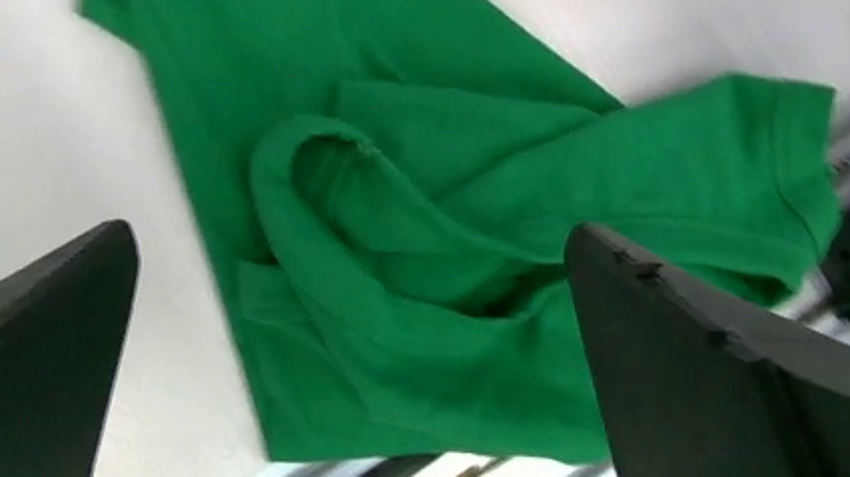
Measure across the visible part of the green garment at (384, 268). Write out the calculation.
Real size ≈ 22.6 cm
Opposite edges: (307, 460), (490, 7)
Size in pixels = √((490 - 307)² + (460 - 7)²) = 489 px
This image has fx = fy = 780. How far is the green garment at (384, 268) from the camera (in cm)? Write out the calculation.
Distance = focal length × real size / size in pixels = 780 × 22.6 / 489 = 36.0 cm
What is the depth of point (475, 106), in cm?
34.9
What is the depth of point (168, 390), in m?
0.345
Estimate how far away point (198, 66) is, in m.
0.350
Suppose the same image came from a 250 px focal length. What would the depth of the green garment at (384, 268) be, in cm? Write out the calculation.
Distance = focal length × real size / size in pixels = 250 × 22.6 / 489 = 11.6 cm
